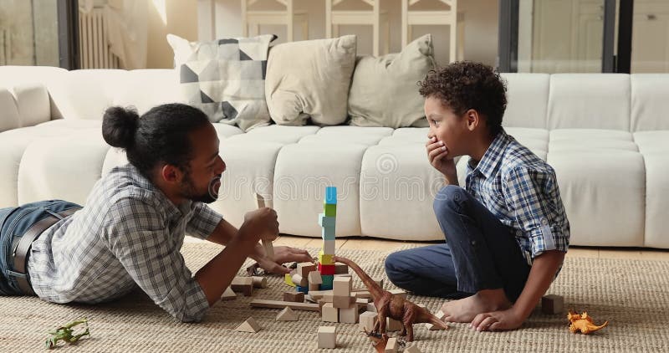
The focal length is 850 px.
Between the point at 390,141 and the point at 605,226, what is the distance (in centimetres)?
83

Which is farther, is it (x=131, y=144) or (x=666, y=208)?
(x=666, y=208)

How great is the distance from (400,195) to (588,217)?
628 mm

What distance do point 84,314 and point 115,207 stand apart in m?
0.36

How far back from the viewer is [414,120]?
3533 mm

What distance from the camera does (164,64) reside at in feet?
21.9

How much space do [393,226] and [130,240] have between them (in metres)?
1.23

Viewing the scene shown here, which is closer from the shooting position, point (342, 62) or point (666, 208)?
point (666, 208)

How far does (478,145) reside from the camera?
6.68 ft

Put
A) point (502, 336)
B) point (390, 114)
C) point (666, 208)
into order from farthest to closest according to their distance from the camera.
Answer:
point (390, 114) > point (666, 208) > point (502, 336)

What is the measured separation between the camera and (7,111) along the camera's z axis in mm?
3609

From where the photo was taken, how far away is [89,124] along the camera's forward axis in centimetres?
376

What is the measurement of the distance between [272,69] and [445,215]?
1.83 metres

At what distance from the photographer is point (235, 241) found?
206cm

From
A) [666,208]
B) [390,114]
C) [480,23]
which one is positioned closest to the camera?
[666,208]

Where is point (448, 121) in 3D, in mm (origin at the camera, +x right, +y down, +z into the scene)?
(272, -130, 2023)

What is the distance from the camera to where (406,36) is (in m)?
5.60

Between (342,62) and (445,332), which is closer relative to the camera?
(445,332)

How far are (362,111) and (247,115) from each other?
1.60ft

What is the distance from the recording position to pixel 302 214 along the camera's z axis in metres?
3.03

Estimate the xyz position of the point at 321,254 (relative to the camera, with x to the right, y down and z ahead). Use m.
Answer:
(-0.03, 0.20, 2.19)

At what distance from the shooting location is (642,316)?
82.4 inches

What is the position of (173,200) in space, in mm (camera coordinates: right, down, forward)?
(-385, 57, 2031)
